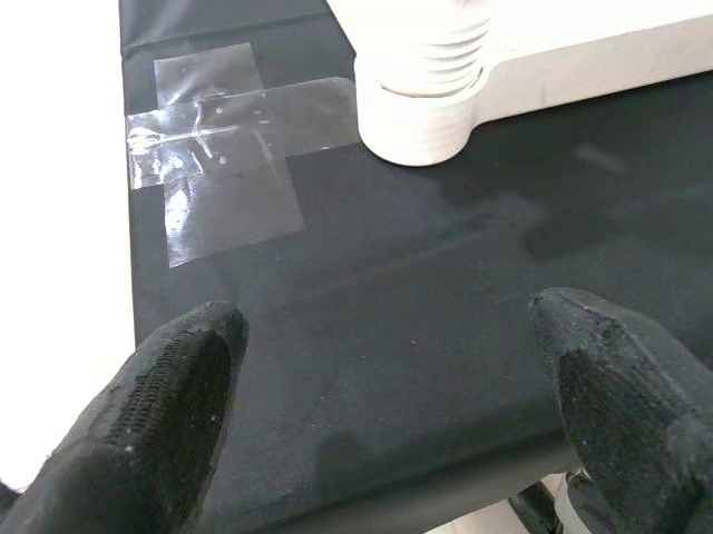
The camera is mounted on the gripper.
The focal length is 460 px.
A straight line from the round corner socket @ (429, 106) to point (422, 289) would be 7.0 cm long.
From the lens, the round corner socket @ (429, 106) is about 17.2 cm away.
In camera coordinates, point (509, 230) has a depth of 17.7 cm.
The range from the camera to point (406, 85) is 16.8 cm.
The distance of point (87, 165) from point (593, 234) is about 21.0 cm.
